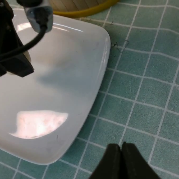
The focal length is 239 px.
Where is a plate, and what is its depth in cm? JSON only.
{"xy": [57, 79], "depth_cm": 39.7}
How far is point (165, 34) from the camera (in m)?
0.37
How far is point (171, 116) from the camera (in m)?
0.34
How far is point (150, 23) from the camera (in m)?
0.38
